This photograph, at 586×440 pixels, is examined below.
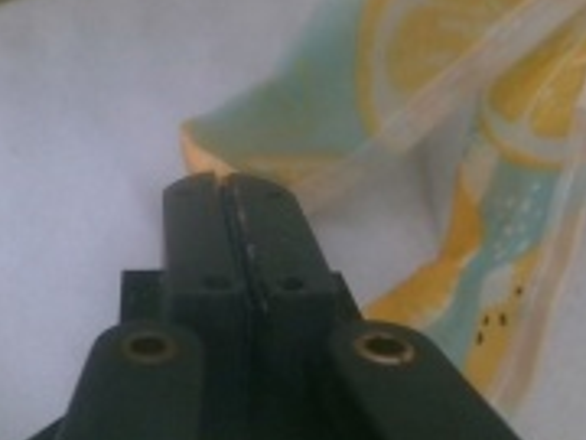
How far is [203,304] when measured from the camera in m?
0.078

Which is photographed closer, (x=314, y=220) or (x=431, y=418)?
(x=431, y=418)

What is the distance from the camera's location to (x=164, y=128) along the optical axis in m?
0.134

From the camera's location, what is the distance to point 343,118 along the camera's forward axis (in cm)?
12.8

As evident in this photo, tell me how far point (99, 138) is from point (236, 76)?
0.031m

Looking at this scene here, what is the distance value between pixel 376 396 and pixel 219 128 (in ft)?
0.258

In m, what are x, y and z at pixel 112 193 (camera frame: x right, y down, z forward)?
(-0.034, -0.005, 0.128)

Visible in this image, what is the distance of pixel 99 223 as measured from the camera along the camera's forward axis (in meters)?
0.125

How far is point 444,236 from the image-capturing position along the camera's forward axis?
12.6 centimetres

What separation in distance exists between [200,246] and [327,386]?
0.025 meters

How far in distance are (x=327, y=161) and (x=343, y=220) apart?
0.42 inches

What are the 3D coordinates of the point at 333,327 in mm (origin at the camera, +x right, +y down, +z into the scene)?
(4, 12, 80)

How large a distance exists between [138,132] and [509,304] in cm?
7.1

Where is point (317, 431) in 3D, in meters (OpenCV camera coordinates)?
(0.002, 0.023, 0.078)

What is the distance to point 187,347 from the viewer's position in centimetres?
6.9

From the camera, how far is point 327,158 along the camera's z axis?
0.417 feet

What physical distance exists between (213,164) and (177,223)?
0.123 ft

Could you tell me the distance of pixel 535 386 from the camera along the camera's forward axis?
0.108 metres

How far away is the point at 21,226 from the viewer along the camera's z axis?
13.0 cm
